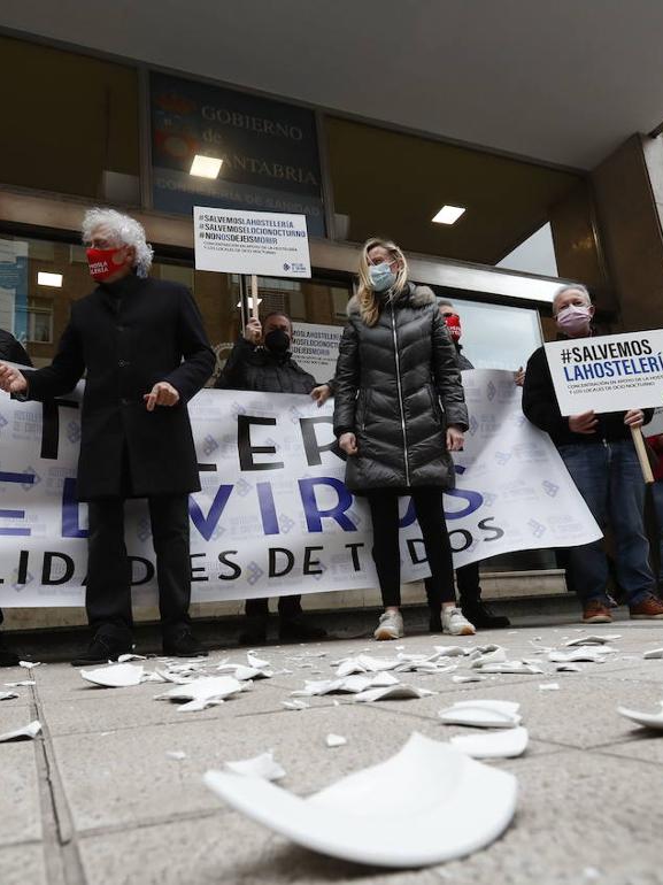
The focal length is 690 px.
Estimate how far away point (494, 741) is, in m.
0.979
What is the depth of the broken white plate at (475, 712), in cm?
116.5
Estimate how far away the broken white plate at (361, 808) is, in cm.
64.8
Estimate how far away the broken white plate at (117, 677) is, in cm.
210.2
